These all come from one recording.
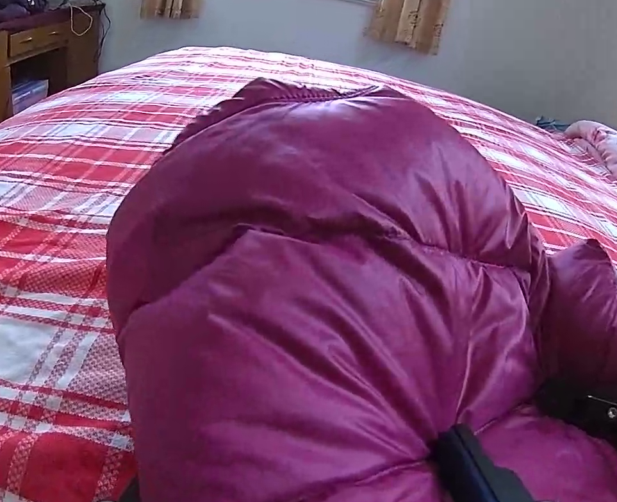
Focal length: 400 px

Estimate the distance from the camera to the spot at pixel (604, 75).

1573 millimeters.

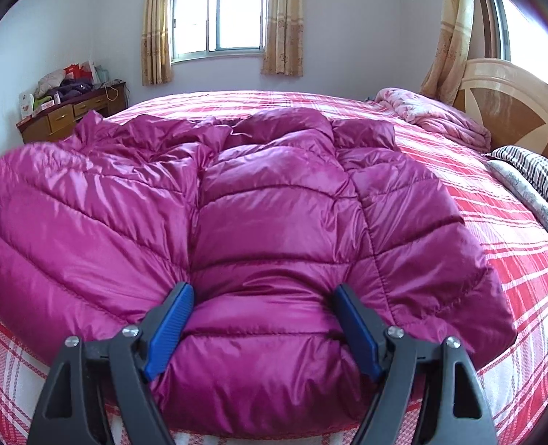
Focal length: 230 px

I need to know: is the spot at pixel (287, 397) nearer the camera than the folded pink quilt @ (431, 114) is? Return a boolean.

True

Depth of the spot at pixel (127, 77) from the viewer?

1657 millimeters.

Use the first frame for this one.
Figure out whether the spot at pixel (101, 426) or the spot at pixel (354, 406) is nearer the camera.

The spot at pixel (354, 406).

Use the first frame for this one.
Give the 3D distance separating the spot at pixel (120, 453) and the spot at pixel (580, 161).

1116 millimeters.

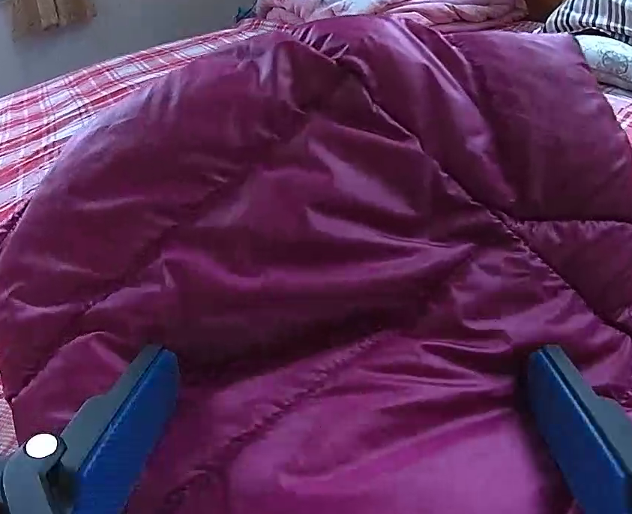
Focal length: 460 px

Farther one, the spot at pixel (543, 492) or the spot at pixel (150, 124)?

The spot at pixel (150, 124).

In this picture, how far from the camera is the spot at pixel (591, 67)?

570 millimeters.

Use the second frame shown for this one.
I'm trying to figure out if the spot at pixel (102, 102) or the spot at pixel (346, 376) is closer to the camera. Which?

The spot at pixel (346, 376).

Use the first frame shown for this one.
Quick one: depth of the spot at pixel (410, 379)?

92 millimeters.

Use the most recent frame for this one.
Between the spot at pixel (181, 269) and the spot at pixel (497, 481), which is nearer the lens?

The spot at pixel (497, 481).

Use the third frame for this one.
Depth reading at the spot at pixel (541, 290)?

122 millimeters.

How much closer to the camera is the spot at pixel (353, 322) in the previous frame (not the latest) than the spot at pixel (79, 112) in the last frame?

476 millimeters.

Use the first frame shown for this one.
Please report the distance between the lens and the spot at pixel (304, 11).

1731 millimeters.

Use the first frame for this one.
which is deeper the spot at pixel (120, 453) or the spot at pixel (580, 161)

The spot at pixel (580, 161).

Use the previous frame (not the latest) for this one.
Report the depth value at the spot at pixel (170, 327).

78 millimeters.

